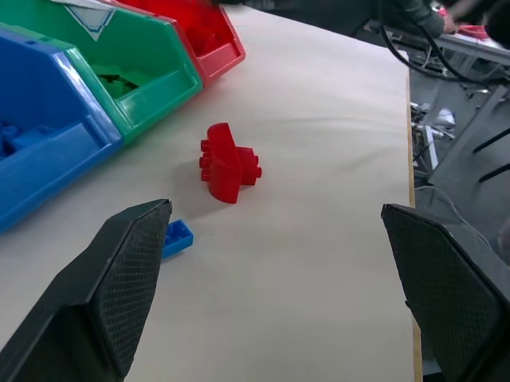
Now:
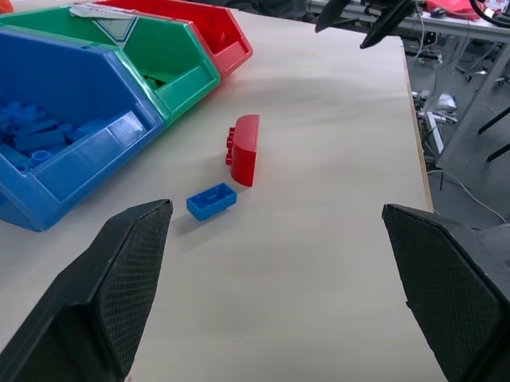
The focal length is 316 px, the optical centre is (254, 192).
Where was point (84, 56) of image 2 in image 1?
[29, 53]
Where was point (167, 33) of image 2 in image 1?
[146, 29]
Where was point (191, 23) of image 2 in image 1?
[174, 22]
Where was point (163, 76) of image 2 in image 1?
[137, 77]
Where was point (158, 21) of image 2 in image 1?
[137, 15]
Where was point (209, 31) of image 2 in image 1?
[199, 28]
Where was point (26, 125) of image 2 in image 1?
out of view
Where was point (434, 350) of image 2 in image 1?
on the gripper
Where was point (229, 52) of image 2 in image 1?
[216, 56]
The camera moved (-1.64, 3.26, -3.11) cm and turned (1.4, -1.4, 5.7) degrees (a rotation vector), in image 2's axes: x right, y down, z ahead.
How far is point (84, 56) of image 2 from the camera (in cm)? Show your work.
In image 1: (29, 53)
Lens distortion: small
With the camera's turn undone = (29, 53) rotated by (-1.4, 1.4, -5.7) degrees = (31, 86)
Parallax in x = 31 - 84 = -53 px
Pixels from centre = 31 - 254 = -223 px
Depth = (focal length * move right - pixels from centre * move ahead) / parallax = (316 * (-1.64) - (-223) * (-3.11)) / (-53) = (-518.24 - 693.53) / (-53) = -1211.77 / (-53) = 22.9 cm
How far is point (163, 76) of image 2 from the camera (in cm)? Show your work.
In image 1: (137, 77)
Lens distortion: small
With the camera's turn undone = (137, 77) rotated by (-1.4, 1.4, -5.7) degrees = (136, 98)
Parallax in x = 136 - 163 = -27 px
Pixels from centre = 136 - 254 = -118 px
Depth = (focal length * move right - pixels from centre * move ahead) / parallax = (316 * (-1.64) - (-118) * (-3.11)) / (-27) = (-518.24 - 366.98) / (-27) = -885.22 / (-27) = 32.8 cm
